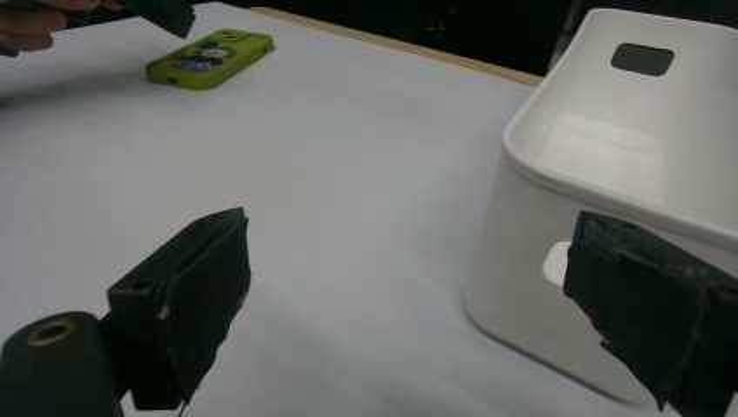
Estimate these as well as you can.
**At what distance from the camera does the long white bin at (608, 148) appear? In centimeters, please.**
Close to 31.1 centimeters.

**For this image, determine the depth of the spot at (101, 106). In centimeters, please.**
The camera is 32.9 centimeters from the spot at (101, 106).

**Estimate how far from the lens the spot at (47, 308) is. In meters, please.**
Estimated at 0.180 meters.

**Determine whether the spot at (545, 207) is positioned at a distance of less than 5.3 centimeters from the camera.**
no

